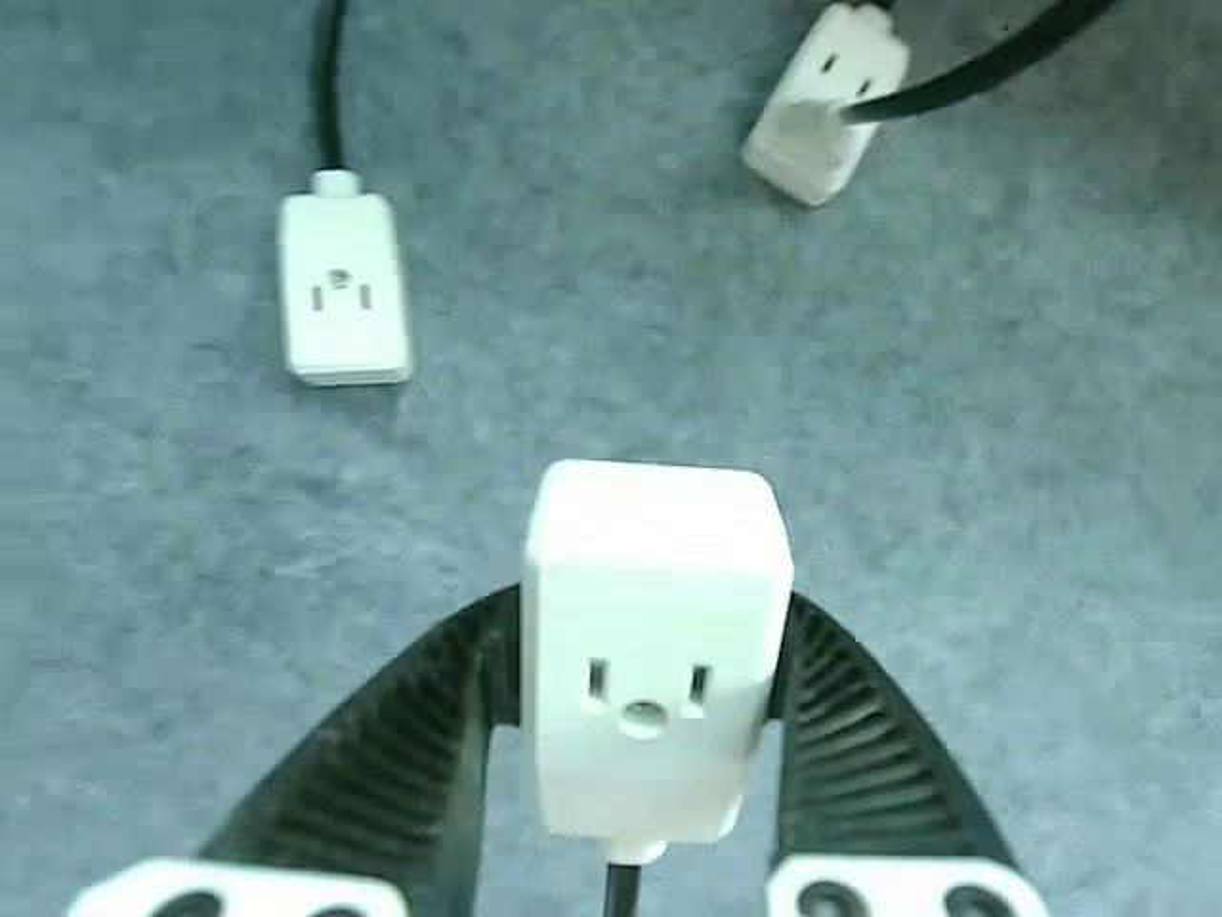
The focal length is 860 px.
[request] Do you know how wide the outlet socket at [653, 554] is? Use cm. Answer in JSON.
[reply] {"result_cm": 3.2}
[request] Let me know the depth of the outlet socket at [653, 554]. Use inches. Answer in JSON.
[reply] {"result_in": 4.1}
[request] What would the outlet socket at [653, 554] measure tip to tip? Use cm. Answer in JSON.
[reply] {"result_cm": 6.0}
